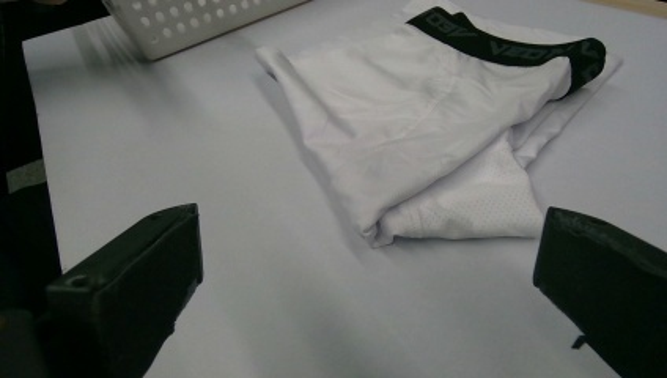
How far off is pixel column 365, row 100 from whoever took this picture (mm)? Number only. 262
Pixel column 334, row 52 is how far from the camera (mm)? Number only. 319
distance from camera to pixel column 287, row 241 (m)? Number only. 0.190
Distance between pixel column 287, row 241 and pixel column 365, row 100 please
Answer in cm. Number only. 13.1
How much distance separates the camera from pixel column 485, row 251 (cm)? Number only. 17.2
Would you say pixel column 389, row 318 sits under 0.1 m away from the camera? no
